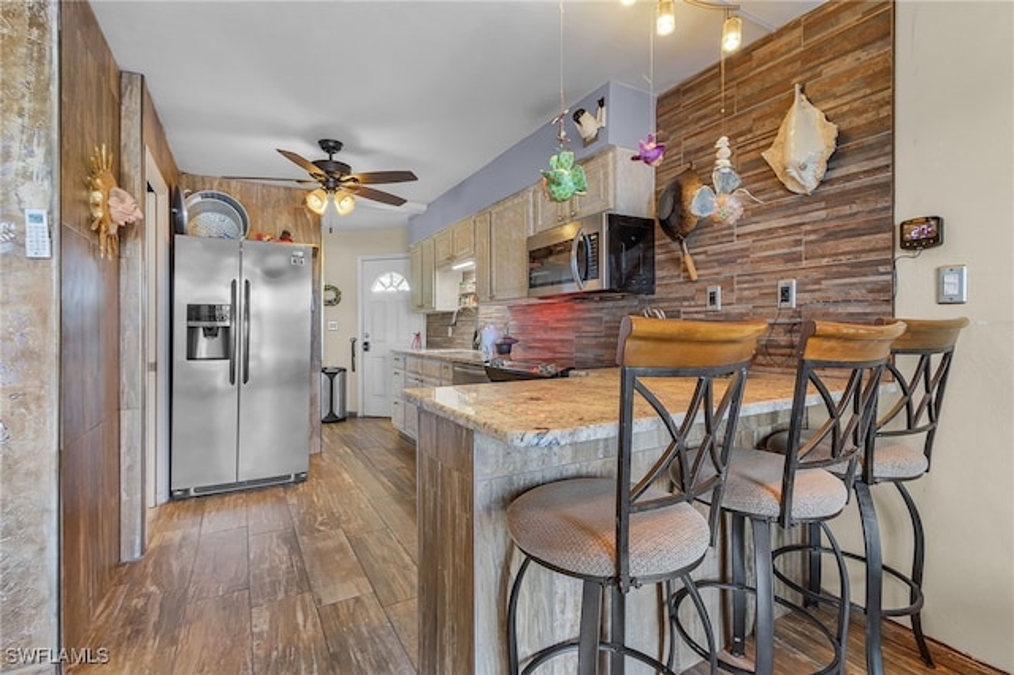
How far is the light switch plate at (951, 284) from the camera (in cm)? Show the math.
Opposite edges: (951, 265), (951, 304)
Physical size ≈ 13.6 cm
Size in the image = 304 - 265 = 39 px
Focal length ≈ 470 px
Depth = focal length · physical size / size in the image = 470 · 13.6 / 39 = 163.9 cm
